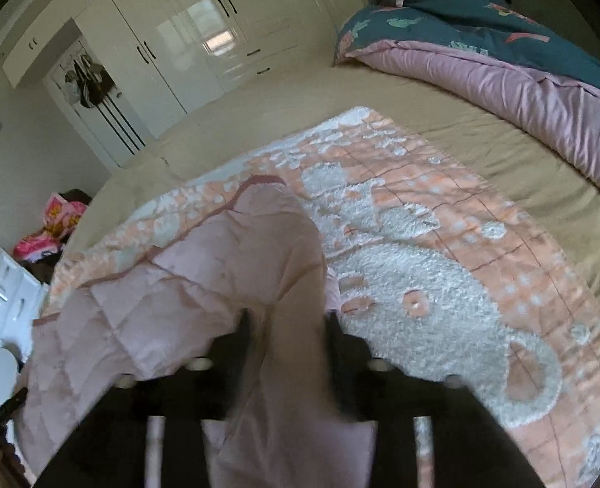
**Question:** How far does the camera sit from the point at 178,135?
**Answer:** Its depth is about 92.0 centimetres.

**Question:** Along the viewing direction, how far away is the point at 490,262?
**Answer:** Looks like 17.4 centimetres.

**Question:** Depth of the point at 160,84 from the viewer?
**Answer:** About 167.4 centimetres from the camera.

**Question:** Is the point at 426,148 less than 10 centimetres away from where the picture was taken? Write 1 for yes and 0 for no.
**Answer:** 0

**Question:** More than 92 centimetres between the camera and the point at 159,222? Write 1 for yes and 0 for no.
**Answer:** 0

